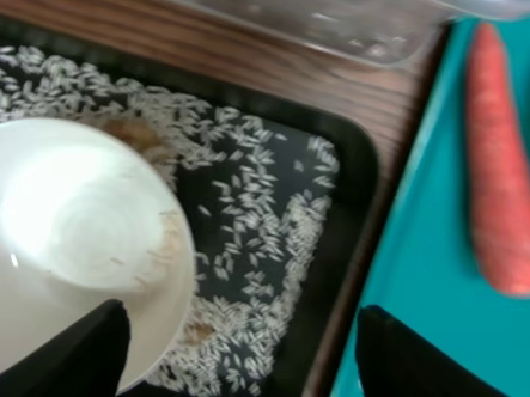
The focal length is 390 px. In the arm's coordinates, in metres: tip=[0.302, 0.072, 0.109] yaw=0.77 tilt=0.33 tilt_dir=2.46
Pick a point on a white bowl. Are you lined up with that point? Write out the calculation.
White bowl: at (44, 212)
Going straight down, the gripper lands at: (250, 217)
Offset right in the picture ≈ -0.111 m
Offset up in the picture ≈ 0.002 m
Picture right, in the arm's axes = (cos(yaw), sin(yaw)) = (cos(0.77), sin(0.77)) = (0.718, 0.696)
Picture up, in the arm's axes = (-sin(yaw), cos(yaw)) = (-0.696, 0.718)
Move = offset right × picture right + offset up × picture up = -0.111 × (0.718, 0.696) + 0.002 × (-0.696, 0.718) = (-0.081, -0.076) m
New position = tip + move = (0.302, 0.072) + (-0.081, -0.076) = (0.221, -0.004) m
Length of the move = √((-0.081)² + (-0.076)²) = 0.111 m
Lined up (within 0.02 m)? 0.111 ≥ 0.02, so no
